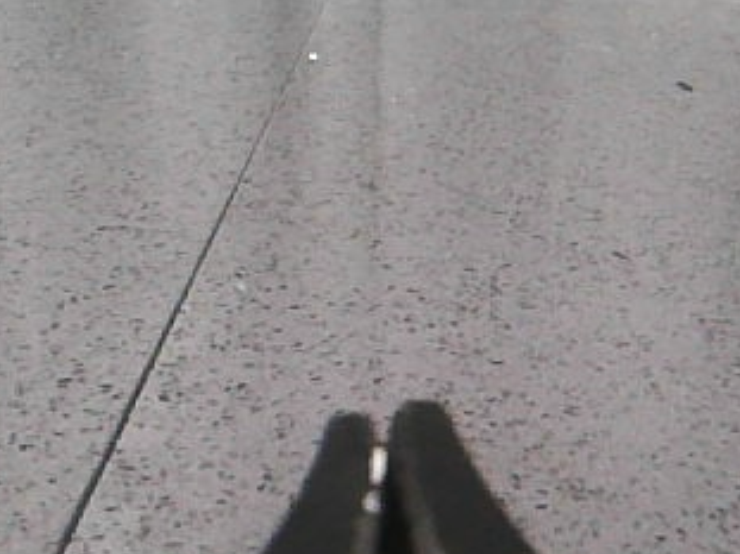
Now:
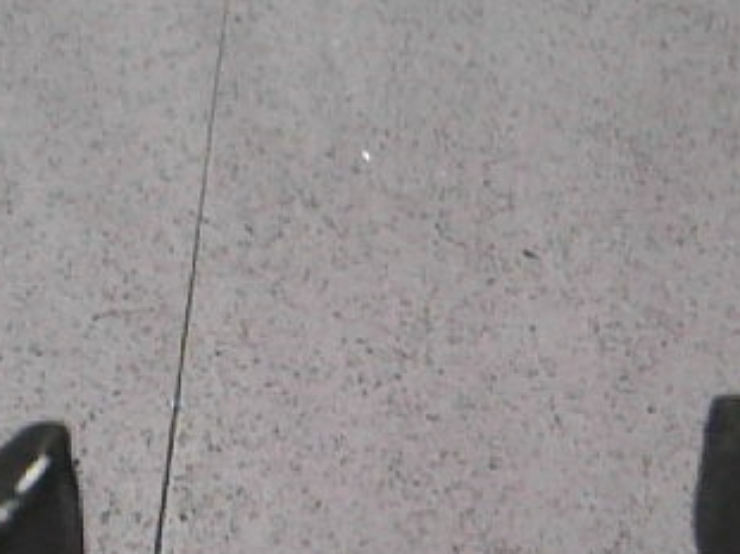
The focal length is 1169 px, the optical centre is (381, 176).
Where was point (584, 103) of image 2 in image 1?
[682, 162]
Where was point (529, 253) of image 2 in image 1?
[619, 254]
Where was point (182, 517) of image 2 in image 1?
[162, 397]
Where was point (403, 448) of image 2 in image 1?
[455, 381]
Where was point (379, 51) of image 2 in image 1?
[458, 101]
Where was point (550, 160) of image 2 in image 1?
[645, 194]
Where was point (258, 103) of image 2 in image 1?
[321, 114]
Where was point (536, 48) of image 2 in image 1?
[629, 122]
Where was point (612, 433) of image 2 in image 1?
[724, 407]
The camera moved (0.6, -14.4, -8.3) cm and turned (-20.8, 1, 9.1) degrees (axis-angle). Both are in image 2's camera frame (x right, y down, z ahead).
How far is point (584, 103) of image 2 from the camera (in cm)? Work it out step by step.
In image 1: (682, 162)
Lens distortion: small
Without the rotation = (682, 162) rotated by (20.8, -1, -9.1) degrees = (642, -333)
Parallax in y = -333 - 103 = -436 px
Pixels from centre = -333 - 176 = -509 px
Depth = (focal length * move down - pixels from centre * move ahead) / parallax = (1169 * (-14.4) - (-509) * (-8.3)) / (-436) = (-16833.6 - 4224.7) / (-436) = -21058.3 / (-436) = 48.3 cm
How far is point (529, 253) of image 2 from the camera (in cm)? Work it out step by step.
In image 1: (619, 254)
Lens distortion: small
Without the rotation = (619, 254) rotated by (20.8, -1, -9.1) degrees = (584, -219)
Parallax in y = -219 - 253 = -472 px
Pixels from centre = -219 - 176 = -395 px
Depth = (focal length * move down - pixels from centre * move ahead) / parallax = (1169 * (-14.4) - (-395) * (-8.3)) / (-472) = (-16833.6 - 3278.5) / (-472) = -20112.1 / (-472) = 42.6 cm
